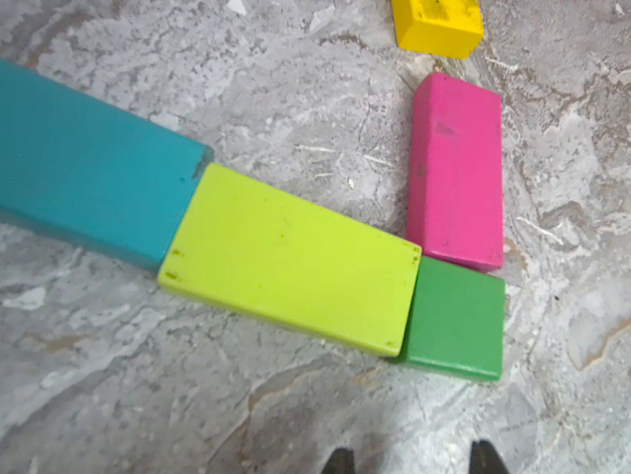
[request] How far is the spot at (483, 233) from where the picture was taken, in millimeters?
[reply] It's 120 millimeters away.
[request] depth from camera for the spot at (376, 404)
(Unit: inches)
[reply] It's about 4.6 inches away.
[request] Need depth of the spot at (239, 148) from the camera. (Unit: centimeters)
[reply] About 12.6 centimeters.
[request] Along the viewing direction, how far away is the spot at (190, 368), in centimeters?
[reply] That's 11.1 centimeters.
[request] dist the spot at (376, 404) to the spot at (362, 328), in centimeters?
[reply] I'd say 2.6 centimeters.
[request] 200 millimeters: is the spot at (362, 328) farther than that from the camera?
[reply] no
